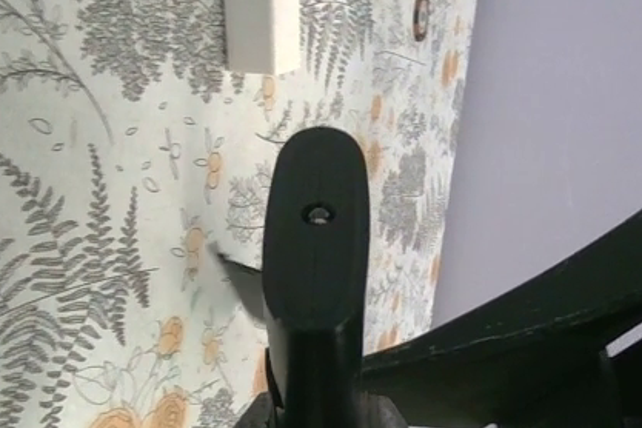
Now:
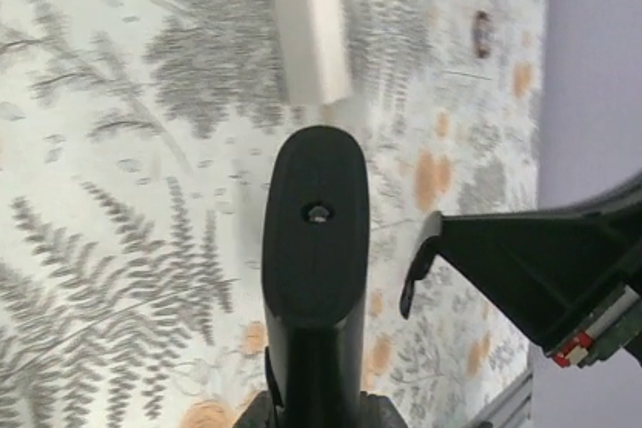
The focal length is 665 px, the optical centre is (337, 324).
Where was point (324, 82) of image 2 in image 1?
[276, 48]
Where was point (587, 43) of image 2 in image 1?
[513, 39]
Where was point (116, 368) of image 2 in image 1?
[8, 376]
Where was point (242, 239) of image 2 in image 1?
[166, 222]
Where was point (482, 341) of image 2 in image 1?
[387, 337]
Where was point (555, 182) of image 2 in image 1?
[468, 175]
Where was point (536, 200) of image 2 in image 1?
[449, 193]
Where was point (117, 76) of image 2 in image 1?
[33, 10]
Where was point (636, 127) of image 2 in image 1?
[552, 130]
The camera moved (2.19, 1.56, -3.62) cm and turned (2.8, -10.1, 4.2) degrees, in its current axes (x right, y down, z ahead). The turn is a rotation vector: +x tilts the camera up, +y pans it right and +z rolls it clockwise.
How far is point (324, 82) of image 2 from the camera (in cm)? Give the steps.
Match in image 1: (276, 48)
Lens distortion: small
With the camera's turn undone = (276, 48) rotated by (-2.8, 10.1, -4.2) degrees = (375, 87)
Disparity in x = 375 - 324 = 51 px
Pixels from centre = 375 - 337 = 38 px
Depth = (focal length · move right - pixels from centre · move ahead) / disparity = (665 · 2.19 - 38 · (-3.62)) / 51 = (1456.35 - (-137.56)) / 51 = 1593.91 / 51 = 31.3 cm
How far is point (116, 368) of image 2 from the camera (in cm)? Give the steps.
Match in image 1: (8, 376)
Lens distortion: small
With the camera's turn undone = (8, 376) rotated by (-2.8, 10.1, -4.2) degrees = (147, 423)
Disparity in y = 423 - 368 = 55 px
Pixels from centre = 423 - 324 = 99 px
Depth = (focal length · move down - pixels from centre · move ahead) / disparity = (665 · 1.56 - 99 · (-3.62)) / 55 = (1037.4 - (-358.38)) / 55 = 1395.78 / 55 = 25.4 cm
